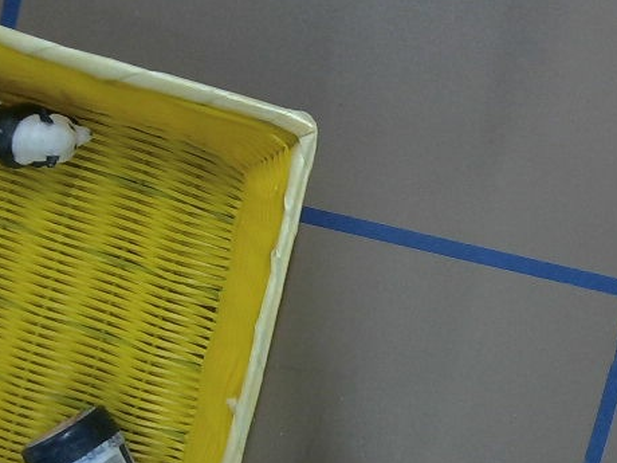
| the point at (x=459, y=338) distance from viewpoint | 37.1cm |
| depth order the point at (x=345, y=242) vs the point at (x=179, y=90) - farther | the point at (x=345, y=242) |
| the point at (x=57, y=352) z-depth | 38.3cm |
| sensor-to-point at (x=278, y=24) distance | 37.0cm |
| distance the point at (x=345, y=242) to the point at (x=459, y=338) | 9.2cm |
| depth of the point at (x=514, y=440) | 37.2cm |
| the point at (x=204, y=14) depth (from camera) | 37.3cm |
